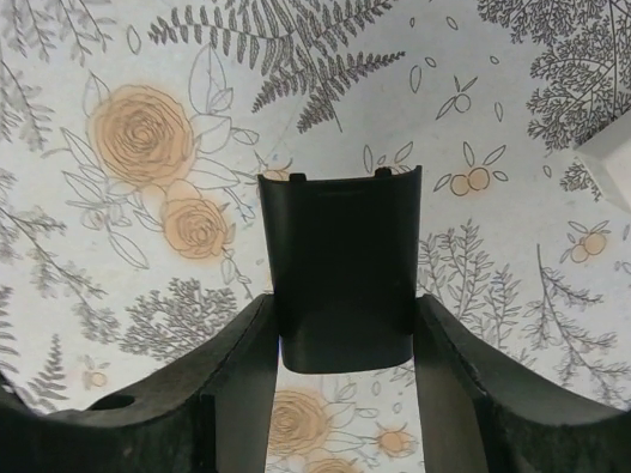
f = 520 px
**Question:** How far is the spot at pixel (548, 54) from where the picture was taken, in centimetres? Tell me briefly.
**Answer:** Approximately 19.2 centimeters.

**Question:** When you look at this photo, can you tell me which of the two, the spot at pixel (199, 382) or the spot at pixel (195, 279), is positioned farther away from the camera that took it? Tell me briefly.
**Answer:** The spot at pixel (195, 279) is further.

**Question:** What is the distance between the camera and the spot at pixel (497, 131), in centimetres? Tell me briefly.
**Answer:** I'd estimate 20.2 centimeters.

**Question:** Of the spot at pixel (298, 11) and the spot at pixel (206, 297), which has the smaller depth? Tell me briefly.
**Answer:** Pretty sure it's the spot at pixel (298, 11).

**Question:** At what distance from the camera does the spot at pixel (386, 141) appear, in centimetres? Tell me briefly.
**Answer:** It's roughly 20.5 centimeters from the lens.

